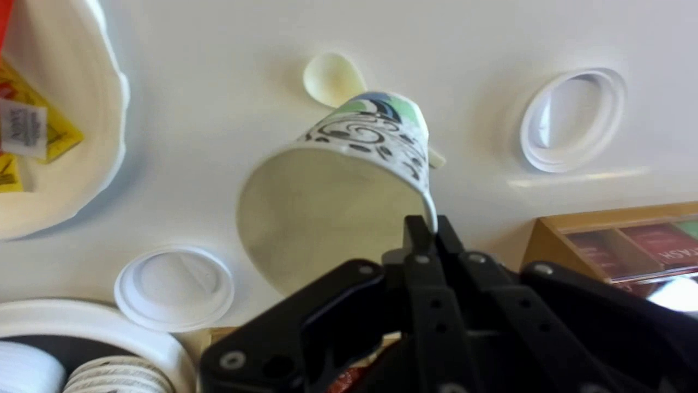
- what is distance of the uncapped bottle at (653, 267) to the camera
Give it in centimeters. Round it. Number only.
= Not found.
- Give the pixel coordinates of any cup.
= (377, 127)
